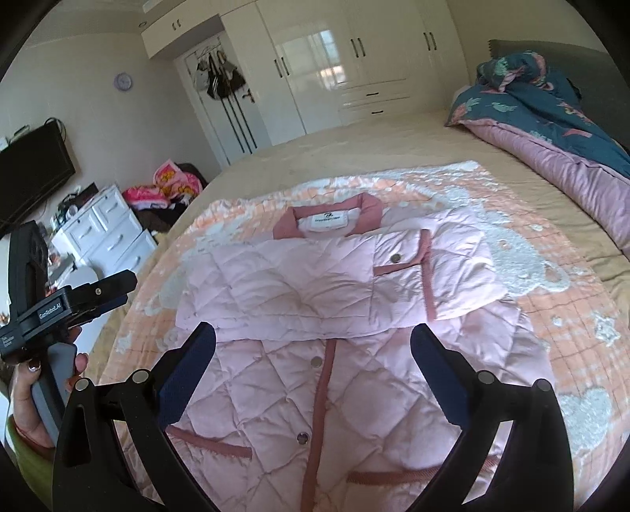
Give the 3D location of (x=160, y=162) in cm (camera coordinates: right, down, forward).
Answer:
(-158.4, -99.2, 198.9)

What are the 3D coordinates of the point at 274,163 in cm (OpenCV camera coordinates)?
(-19.7, -48.1, 114.1)

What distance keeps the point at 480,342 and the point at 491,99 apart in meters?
1.07

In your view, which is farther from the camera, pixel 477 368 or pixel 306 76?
pixel 306 76

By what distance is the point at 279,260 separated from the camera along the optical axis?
1.188ft

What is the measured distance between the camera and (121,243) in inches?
46.47

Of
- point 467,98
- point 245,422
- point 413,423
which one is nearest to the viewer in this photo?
point 413,423

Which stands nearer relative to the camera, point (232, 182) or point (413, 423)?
point (413, 423)

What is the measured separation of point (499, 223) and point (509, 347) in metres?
0.29

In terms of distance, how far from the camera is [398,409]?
0.20 metres

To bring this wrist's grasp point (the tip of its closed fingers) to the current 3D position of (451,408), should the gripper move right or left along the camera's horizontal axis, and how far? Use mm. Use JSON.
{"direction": "right", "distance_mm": 47}

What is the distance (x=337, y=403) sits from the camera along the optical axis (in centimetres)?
22.1

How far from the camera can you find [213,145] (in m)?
2.95

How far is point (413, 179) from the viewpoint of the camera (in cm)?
59.0

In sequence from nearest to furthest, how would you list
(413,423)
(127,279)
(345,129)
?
(127,279)
(413,423)
(345,129)

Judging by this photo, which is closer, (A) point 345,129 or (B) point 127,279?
(B) point 127,279

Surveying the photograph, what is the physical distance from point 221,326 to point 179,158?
274.3 cm

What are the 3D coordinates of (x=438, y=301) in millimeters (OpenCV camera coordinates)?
(148, 50, 256)

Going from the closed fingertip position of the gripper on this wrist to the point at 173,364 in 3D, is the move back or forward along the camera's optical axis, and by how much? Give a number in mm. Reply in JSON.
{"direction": "back", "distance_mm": 57}

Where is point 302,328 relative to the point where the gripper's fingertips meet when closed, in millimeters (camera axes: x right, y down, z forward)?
(-14, 49, 160)

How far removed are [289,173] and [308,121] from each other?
1.71 metres

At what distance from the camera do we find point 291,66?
184.7cm

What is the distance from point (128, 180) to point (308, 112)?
1.87 m

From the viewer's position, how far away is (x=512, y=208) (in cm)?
38.2

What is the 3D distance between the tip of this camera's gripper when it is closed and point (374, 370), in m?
0.15

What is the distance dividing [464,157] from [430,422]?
30.75 inches

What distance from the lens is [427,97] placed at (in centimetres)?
191.3
